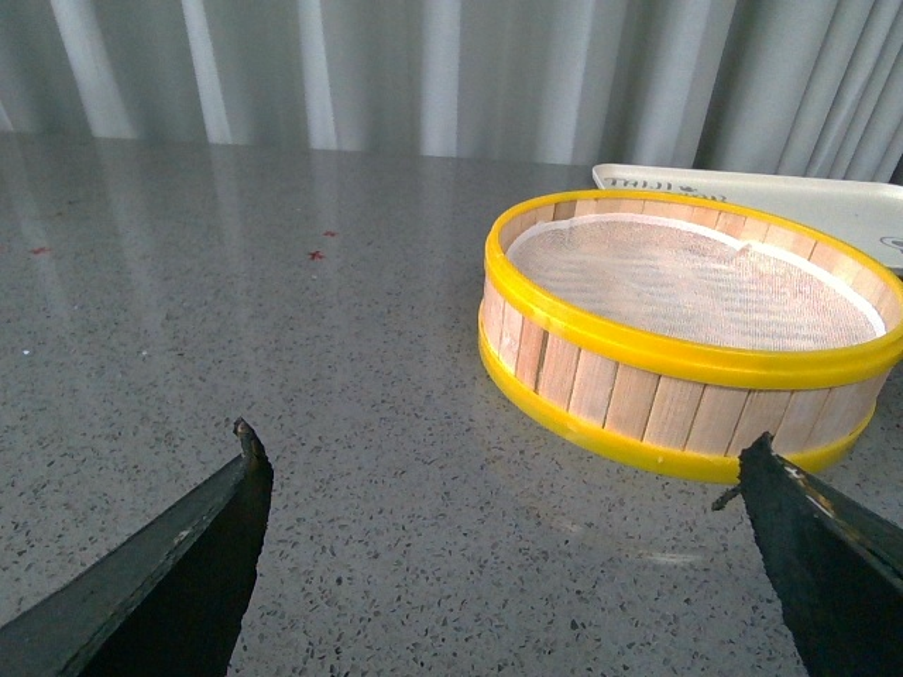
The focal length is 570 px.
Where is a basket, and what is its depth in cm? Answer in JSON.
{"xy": [663, 402], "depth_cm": 23.3}
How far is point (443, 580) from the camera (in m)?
0.199
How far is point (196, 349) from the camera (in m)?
0.320
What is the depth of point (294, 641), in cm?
17.9
